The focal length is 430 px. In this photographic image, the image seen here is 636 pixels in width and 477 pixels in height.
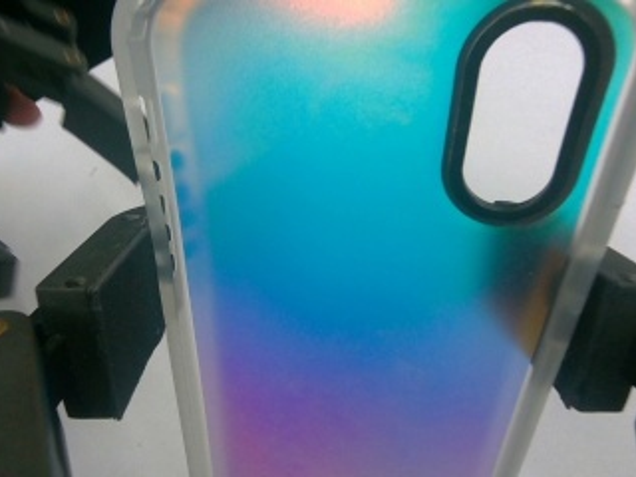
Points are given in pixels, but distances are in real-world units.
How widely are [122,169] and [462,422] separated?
147 mm

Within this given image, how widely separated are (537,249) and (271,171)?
4.9 centimetres

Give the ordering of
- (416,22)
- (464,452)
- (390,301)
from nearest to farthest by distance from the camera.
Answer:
1. (416,22)
2. (390,301)
3. (464,452)

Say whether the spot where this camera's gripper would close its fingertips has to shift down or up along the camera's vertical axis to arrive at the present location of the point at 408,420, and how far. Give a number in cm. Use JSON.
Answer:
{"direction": "down", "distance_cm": 3.5}

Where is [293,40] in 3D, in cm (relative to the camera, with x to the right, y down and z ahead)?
(-0.4, -3.1, 6.6)

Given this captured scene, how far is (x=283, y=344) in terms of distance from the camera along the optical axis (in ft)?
0.29

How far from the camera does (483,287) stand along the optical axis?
3.23 inches

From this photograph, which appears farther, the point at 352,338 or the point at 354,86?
the point at 352,338

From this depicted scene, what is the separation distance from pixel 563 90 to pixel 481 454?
0.26 m

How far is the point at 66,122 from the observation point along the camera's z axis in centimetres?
15.3

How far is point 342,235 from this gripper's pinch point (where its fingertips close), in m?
0.04

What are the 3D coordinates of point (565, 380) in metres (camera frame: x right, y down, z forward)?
(0.050, 0.029, 0.089)

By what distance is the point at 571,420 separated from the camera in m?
0.17

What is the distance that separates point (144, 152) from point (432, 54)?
0.05 metres

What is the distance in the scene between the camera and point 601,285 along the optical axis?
0.08 meters

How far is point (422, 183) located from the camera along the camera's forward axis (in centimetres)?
7.4

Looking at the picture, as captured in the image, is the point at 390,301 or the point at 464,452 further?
the point at 464,452

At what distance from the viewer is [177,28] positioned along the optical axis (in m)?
0.07

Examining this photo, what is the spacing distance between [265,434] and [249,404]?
0.040ft

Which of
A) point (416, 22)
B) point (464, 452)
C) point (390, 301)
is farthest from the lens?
point (464, 452)

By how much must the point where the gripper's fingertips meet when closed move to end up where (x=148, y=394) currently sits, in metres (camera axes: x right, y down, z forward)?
(-0.088, 0.072, 0.099)

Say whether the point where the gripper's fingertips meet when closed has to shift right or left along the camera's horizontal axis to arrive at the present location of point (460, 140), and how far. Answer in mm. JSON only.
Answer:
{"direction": "right", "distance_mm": 19}

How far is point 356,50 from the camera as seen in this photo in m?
0.07

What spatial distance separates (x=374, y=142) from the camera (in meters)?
0.07

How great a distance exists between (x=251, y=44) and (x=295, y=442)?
89mm

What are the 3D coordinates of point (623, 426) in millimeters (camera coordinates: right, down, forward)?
(116, 72, 169)

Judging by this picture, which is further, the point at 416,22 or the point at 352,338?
the point at 352,338
